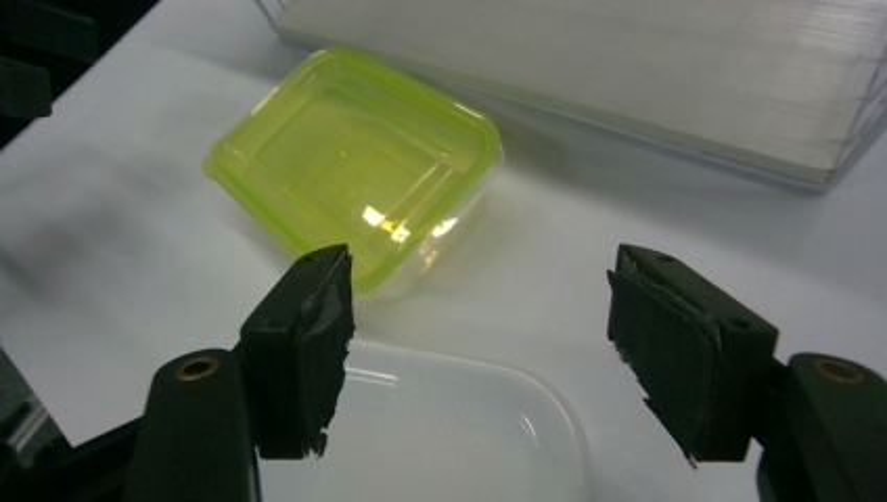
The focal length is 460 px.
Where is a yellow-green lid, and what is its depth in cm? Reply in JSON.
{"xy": [350, 162], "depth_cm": 27.7}
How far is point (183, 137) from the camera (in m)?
0.359
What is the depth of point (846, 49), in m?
0.221
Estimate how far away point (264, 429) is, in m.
0.071
